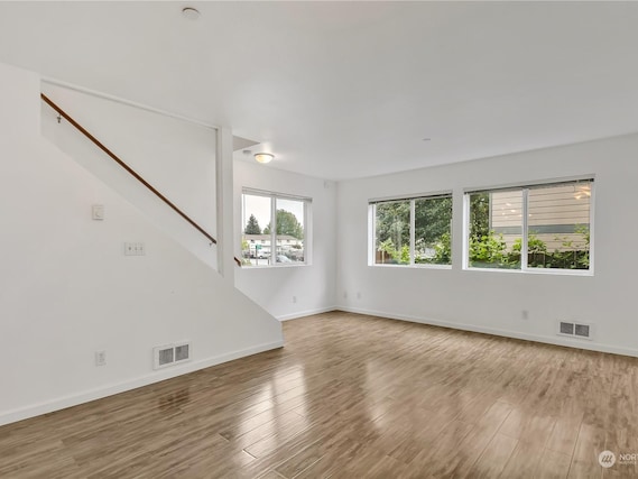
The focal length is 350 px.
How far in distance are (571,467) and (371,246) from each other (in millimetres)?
4744

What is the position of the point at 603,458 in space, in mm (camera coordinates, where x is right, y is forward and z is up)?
(1717, 2097, -1317)

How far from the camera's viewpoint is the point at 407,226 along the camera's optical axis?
6.18 metres

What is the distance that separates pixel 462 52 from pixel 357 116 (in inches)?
50.5

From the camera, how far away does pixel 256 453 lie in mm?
2159

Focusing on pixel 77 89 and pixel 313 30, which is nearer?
pixel 313 30

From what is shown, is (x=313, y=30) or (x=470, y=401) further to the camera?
(x=470, y=401)

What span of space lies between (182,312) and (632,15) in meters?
4.01

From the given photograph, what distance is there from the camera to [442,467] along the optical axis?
2.02 metres

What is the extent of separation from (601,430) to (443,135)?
3067 mm

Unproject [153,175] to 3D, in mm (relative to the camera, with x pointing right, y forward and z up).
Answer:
(-1919, 4093, 742)

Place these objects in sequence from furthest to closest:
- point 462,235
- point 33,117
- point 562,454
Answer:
point 462,235 > point 33,117 > point 562,454

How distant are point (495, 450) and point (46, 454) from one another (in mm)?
2760

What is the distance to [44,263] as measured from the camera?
8.78ft

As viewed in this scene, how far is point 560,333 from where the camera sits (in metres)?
4.45

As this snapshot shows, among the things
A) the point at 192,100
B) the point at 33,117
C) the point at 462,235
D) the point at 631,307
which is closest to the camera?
the point at 33,117

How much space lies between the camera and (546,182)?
461 cm

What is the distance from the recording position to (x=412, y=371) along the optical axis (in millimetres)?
3554

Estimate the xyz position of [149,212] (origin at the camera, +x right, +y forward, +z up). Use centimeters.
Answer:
(-195, 407, 31)

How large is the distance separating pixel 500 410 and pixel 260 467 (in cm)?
188

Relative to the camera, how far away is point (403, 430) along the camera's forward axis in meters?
2.42

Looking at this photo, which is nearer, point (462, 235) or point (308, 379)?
point (308, 379)

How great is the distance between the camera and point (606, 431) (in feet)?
7.85
